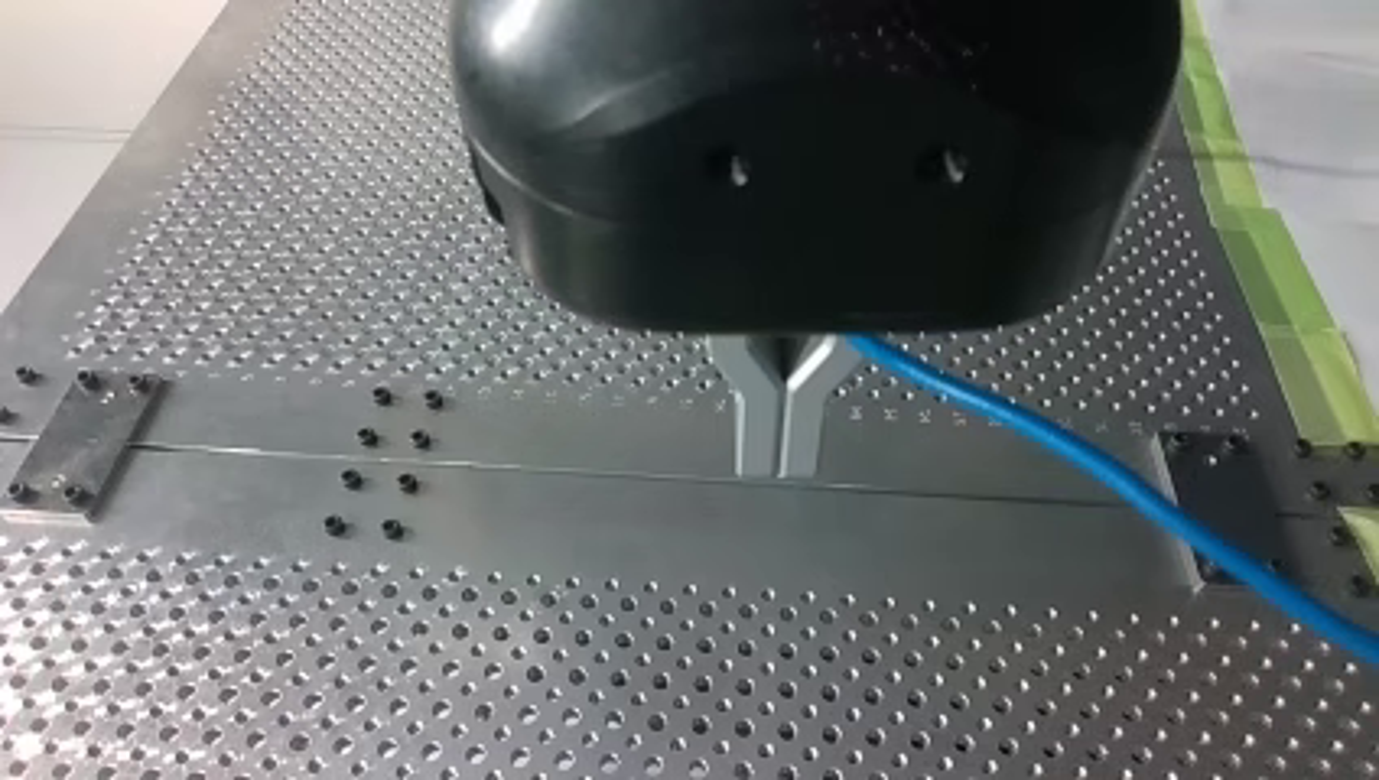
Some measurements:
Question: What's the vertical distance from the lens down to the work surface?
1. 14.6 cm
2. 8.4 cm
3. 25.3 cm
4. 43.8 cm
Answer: 4. 43.8 cm

